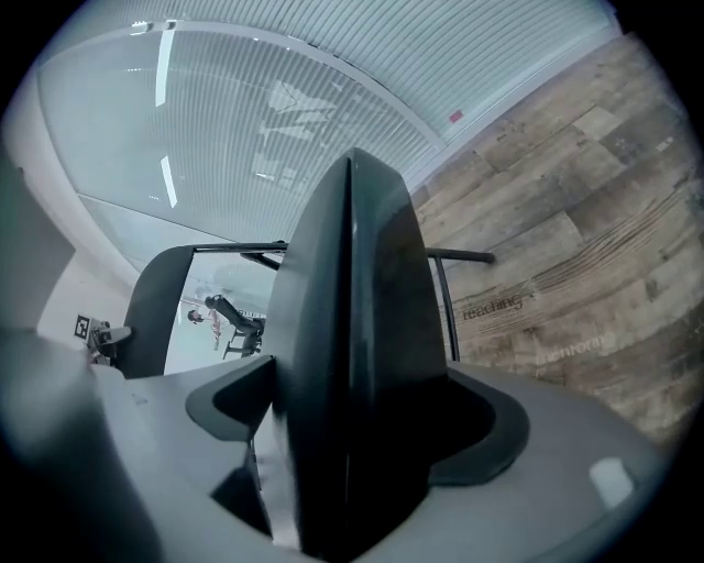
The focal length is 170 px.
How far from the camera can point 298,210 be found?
2.811 ft

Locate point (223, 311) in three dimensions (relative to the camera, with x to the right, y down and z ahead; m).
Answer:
(-1.690, 0.424, 1.896)

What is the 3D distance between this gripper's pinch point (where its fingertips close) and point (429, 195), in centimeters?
68.7

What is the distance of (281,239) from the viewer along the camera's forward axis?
1.068 metres

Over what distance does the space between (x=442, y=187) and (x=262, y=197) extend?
0.845 meters

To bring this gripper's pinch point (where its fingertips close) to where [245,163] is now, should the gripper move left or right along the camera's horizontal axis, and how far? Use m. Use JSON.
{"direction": "left", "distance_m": 0.460}

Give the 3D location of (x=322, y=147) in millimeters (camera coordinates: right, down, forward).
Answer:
(-109, -532, 560)

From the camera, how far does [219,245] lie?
318mm

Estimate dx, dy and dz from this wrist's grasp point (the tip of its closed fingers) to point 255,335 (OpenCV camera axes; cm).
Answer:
(-128.1, 71.1, 192.6)

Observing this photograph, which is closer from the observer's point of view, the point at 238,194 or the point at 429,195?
the point at 429,195

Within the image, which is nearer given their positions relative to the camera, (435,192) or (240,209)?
(435,192)

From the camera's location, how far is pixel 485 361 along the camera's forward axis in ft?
0.979

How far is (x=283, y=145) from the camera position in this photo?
0.538 meters

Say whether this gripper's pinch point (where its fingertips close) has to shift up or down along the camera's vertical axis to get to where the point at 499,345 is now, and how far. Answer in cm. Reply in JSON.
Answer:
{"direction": "down", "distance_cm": 9.4}

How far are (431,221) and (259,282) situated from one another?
1683 mm

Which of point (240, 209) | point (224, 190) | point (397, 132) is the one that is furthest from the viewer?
point (240, 209)

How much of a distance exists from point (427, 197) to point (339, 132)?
423 mm

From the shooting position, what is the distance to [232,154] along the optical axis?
53.2 cm

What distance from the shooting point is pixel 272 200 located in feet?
2.578

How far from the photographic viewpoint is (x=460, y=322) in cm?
37.8

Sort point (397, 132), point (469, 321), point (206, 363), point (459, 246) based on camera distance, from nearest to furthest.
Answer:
point (469, 321) < point (459, 246) < point (397, 132) < point (206, 363)

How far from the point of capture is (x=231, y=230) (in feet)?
3.153

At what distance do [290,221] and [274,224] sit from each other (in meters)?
0.117

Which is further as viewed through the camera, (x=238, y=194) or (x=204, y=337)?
(x=204, y=337)

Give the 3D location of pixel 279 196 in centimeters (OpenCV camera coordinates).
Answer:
(-36.1, -43.3, 76.7)

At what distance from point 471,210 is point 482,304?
0.284m

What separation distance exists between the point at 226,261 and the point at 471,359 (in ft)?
5.684
